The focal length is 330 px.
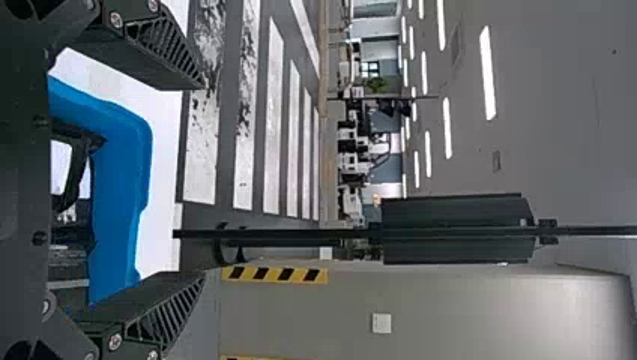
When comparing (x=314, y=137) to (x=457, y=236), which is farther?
(x=314, y=137)

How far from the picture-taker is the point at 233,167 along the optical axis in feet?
8.725

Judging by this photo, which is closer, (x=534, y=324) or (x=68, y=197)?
(x=68, y=197)

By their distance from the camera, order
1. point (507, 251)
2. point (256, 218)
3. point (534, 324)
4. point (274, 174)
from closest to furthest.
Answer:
point (507, 251) → point (534, 324) → point (256, 218) → point (274, 174)

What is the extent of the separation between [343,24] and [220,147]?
5768 millimetres

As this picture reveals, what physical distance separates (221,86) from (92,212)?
2263 millimetres

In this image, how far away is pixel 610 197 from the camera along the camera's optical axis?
2136 mm

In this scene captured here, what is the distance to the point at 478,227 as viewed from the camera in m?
1.502

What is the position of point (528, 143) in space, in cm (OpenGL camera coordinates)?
(197.7, 34.3, -312.3)

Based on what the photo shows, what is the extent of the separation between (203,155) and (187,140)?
0.675 ft

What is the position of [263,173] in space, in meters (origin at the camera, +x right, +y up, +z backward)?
(-0.609, 0.056, -3.359)

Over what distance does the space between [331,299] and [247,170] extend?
136.8 centimetres

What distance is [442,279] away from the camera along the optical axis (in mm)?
2172

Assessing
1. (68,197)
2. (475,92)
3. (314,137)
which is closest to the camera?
(68,197)

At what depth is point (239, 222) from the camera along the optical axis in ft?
9.069

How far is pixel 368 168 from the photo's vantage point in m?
7.623

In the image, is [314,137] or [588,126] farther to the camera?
[314,137]

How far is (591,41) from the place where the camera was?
7.789 feet

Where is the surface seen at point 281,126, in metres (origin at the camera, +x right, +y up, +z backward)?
(-0.512, 0.646, -4.051)

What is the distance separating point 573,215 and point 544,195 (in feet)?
1.252

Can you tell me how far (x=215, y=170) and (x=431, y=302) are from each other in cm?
175.5

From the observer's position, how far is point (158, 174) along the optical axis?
1.871 ft

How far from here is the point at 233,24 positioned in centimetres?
271.7
